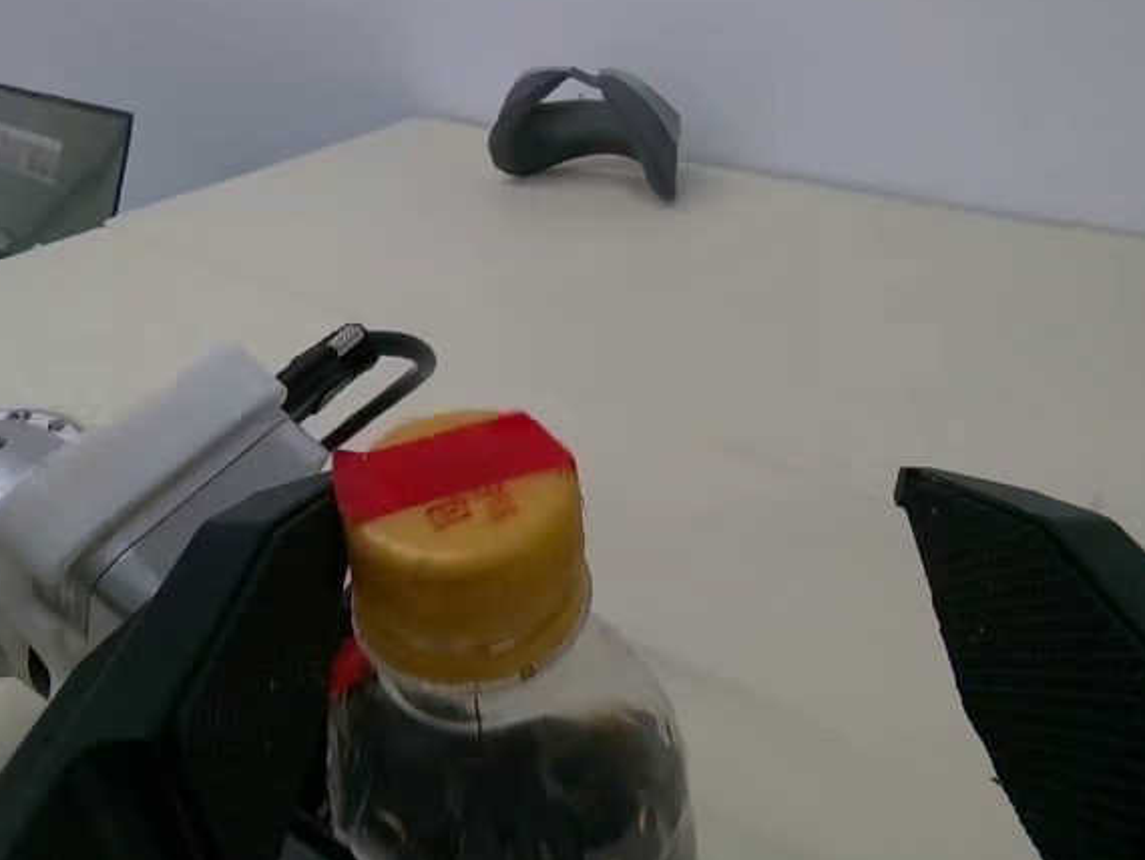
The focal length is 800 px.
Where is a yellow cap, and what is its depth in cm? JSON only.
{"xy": [471, 581], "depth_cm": 8.7}
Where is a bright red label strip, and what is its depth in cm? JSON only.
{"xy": [386, 481], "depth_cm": 9.5}
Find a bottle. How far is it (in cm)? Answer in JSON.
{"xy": [507, 752], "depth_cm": 10.3}
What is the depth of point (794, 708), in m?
0.257
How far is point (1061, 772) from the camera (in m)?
0.072
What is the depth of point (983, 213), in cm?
58.0
